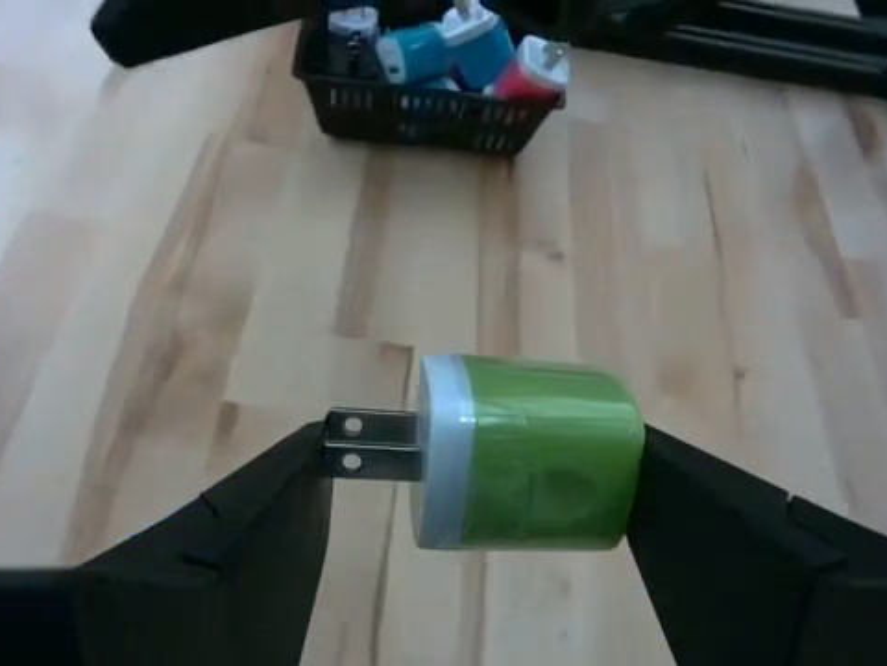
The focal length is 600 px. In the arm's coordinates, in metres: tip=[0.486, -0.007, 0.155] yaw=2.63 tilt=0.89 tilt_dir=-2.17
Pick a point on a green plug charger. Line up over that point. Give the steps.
Green plug charger: at (540, 459)
Spot straight below the gripper: (480, 443)
Gap right in the picture ≈ 0.005 m
Gap up in the picture ≈ -0.010 m
Picture right, in the arm's axes = (cos(yaw), sin(yaw)) = (cos(2.63), sin(2.63)) = (-0.872, 0.490)
Picture up, in the arm's axes = (-sin(yaw), cos(yaw)) = (-0.490, -0.872)
Move = gap right × picture right + gap up × picture up = 0.005 × (-0.872, 0.490) + (-0.010) × (-0.490, -0.872) = (0.001, 0.011) m
Goal = tip + move = (0.486, -0.007) + (0.001, 0.011) = (0.487, 0.004) m
Distance to move = √(0.001² + 0.011²) = 0.011 m
Lined up before moving (within 0.02 m)? 0.011 < 0.02, so yes
